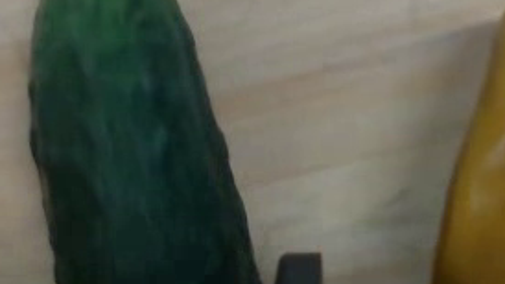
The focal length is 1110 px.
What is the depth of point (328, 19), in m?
0.261
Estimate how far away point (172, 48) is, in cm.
22.8
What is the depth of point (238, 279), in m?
0.215
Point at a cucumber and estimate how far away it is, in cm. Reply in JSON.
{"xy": [157, 281], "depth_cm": 20.7}
